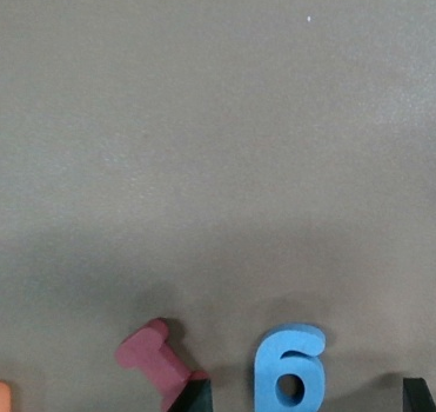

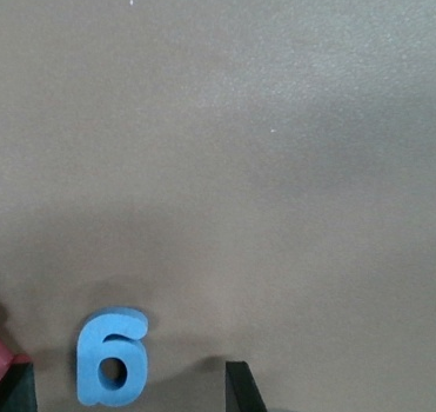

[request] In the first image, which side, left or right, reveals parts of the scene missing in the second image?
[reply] left
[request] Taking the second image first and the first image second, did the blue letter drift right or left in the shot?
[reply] right
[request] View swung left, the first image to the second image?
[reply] no
